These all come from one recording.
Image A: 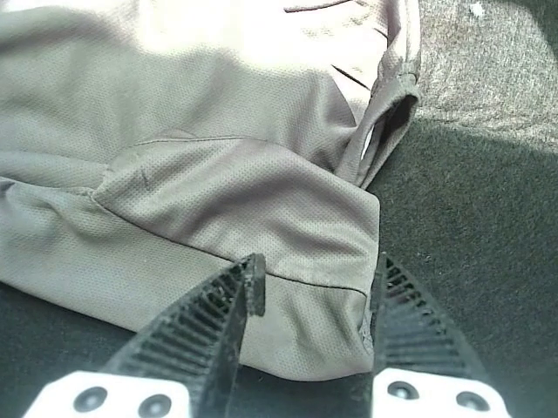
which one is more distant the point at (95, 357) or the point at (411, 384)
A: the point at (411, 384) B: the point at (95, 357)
B
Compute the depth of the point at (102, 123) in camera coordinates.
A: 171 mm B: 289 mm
A
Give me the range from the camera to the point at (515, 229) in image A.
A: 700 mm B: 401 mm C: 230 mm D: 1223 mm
C
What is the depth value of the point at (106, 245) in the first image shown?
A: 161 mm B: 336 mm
A
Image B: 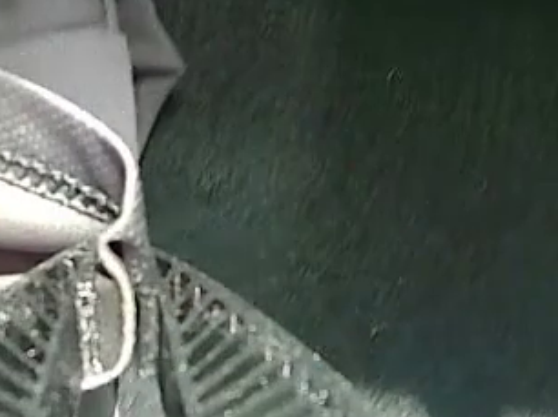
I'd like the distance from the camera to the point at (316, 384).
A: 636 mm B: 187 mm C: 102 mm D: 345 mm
C
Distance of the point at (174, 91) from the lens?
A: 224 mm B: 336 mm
A
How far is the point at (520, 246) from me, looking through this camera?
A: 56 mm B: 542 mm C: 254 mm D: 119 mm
C
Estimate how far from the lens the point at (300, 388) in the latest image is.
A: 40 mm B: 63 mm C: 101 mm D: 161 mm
C
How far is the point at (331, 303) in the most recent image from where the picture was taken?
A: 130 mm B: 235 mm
B
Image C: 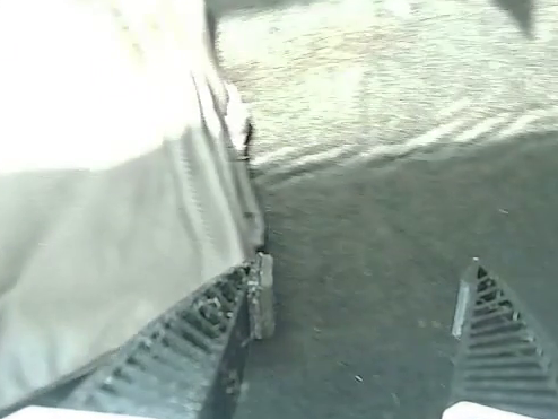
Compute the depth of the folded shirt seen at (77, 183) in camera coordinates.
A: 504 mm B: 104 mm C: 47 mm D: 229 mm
D
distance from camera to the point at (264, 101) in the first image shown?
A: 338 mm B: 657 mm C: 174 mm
C
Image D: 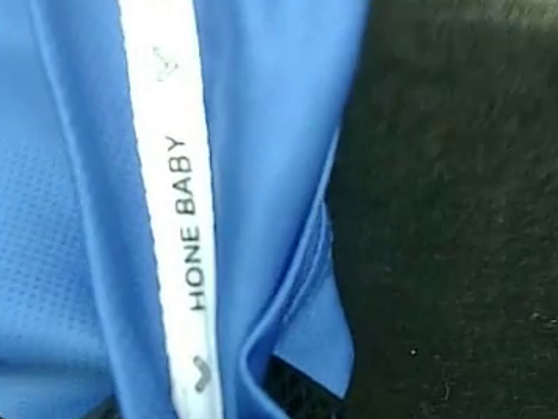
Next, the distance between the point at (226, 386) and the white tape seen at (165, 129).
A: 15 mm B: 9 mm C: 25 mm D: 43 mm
D
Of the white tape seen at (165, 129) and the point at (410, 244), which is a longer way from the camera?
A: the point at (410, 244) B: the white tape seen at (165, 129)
A
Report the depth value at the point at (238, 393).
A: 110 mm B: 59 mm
A
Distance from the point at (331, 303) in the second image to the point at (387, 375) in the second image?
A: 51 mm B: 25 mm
B
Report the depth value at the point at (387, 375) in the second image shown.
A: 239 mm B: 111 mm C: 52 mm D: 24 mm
A
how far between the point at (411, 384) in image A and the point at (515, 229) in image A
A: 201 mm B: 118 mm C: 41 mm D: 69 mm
A
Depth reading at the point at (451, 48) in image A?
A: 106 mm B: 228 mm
B
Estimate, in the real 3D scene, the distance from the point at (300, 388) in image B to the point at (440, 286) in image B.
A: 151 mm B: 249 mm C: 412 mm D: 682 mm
A
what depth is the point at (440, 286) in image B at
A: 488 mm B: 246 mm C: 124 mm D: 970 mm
B
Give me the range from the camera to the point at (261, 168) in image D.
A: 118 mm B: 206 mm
A
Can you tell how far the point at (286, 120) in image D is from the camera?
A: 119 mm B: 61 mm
A
